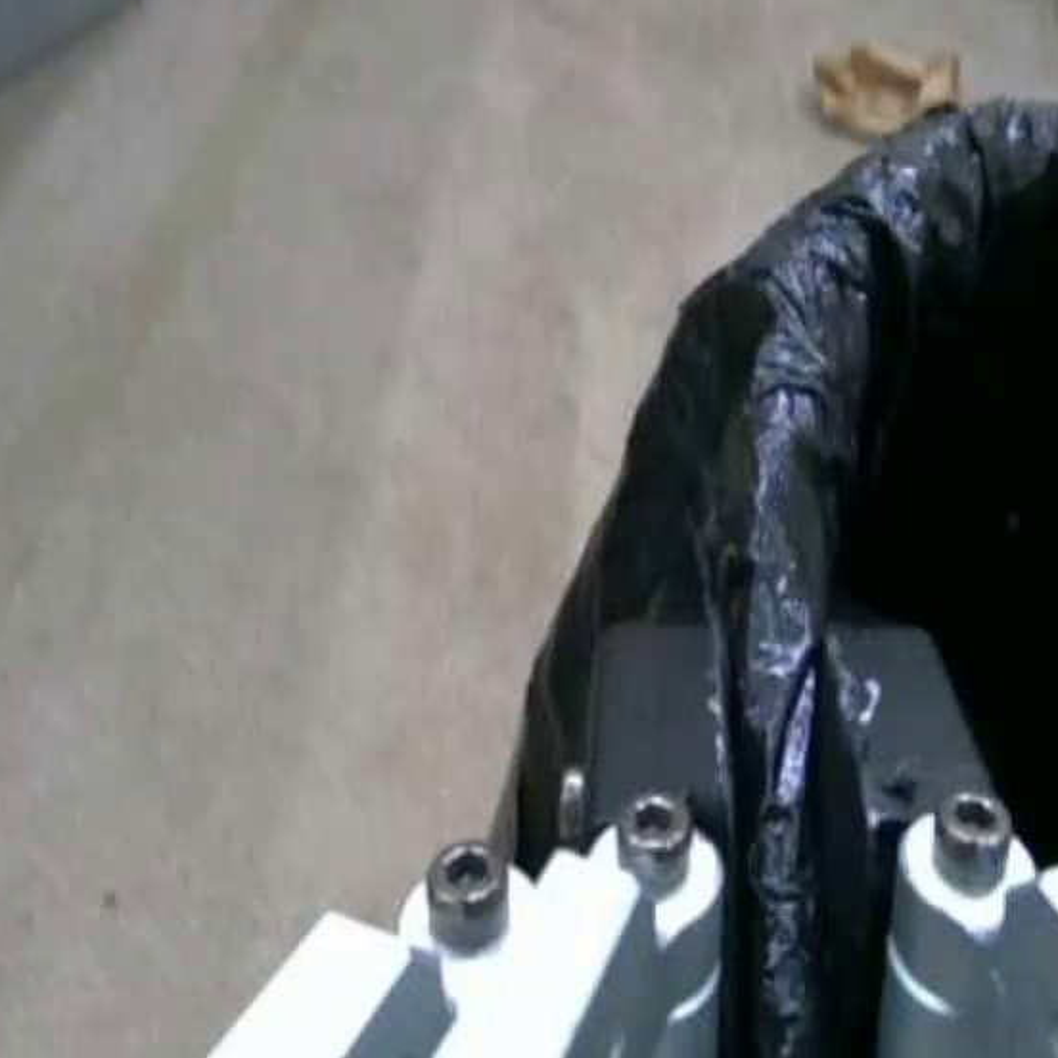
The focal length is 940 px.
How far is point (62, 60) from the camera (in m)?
0.804
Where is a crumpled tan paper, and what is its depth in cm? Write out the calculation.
Position in the image: (890, 81)
Edges: (814, 99), (960, 75)
Span in the image = √((960 − 814)² + (99 − 75)²) = 148 px
True span ≈ 15.6 cm
Distance = focal length × true span / span in the image = 940 × 15.6 / 148 = 99.1 cm
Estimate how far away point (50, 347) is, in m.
0.621
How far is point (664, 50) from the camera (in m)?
1.053
